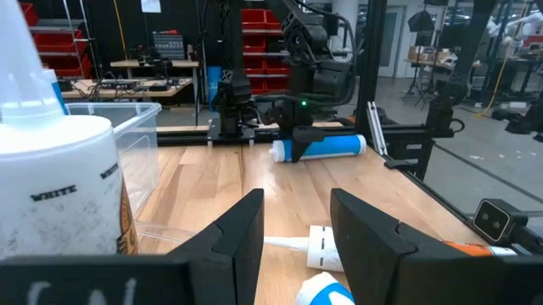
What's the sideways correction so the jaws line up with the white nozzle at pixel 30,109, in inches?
left 4.0

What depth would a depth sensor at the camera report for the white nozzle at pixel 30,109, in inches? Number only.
4.0

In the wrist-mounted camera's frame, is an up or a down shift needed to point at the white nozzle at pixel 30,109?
up

